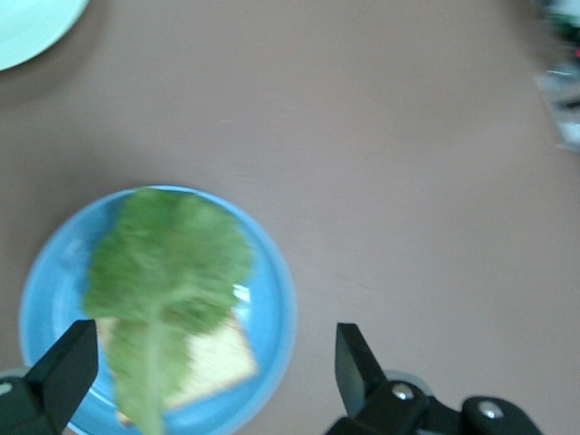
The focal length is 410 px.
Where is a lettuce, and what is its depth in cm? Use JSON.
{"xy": [168, 264], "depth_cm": 29.6}
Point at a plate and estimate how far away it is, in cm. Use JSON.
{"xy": [54, 290], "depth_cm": 29.8}
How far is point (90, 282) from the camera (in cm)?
29.3
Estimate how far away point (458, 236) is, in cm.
37.3
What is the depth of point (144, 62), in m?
0.336
